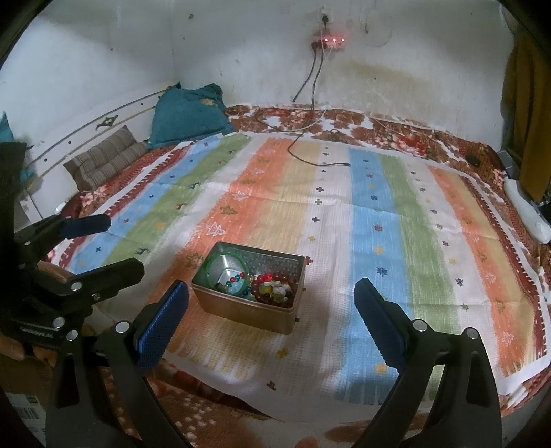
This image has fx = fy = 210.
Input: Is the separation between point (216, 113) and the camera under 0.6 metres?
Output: no
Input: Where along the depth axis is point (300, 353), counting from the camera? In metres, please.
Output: 0.237 metres
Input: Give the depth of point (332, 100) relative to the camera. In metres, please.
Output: 0.945 metres
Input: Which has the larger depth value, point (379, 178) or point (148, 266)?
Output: point (379, 178)
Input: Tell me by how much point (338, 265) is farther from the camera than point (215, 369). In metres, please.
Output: 0.142 metres
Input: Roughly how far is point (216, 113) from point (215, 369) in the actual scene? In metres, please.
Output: 1.026 metres
